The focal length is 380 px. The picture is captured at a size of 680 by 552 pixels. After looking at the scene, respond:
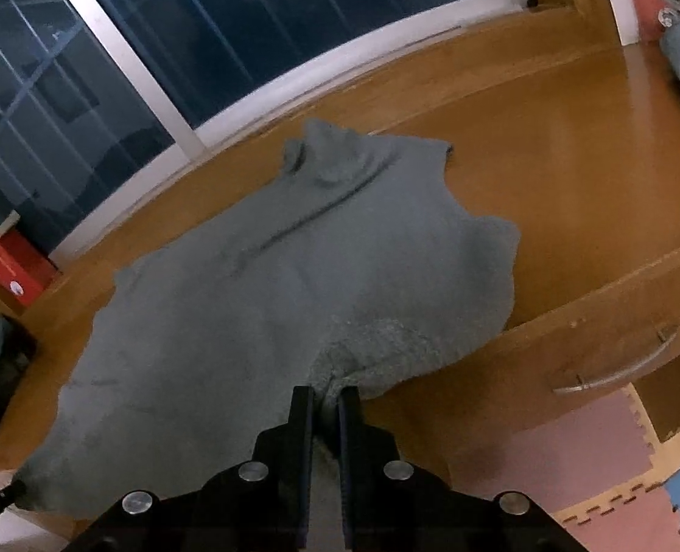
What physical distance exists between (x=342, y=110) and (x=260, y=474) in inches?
18.78

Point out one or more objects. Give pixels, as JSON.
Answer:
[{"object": "grey sweater", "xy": [281, 282]}]

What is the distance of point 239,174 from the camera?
512mm

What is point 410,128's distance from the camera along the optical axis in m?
0.45

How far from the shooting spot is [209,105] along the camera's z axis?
1.841ft

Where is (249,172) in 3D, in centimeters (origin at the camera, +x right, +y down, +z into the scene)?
(-12.8, -14.9, 51.1)

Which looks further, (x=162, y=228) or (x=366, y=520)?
(x=162, y=228)

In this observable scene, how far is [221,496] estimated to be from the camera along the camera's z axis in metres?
0.06

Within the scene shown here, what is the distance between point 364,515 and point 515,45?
55.3 centimetres

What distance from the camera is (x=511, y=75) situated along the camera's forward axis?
430 millimetres

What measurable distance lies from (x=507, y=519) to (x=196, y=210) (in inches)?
22.22

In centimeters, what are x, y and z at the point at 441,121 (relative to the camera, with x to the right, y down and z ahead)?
(13.0, -19.6, 43.3)

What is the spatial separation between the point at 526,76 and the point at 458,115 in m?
0.14

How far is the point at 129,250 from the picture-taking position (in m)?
0.57

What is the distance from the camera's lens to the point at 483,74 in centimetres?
43.2

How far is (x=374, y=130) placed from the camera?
0.48 metres
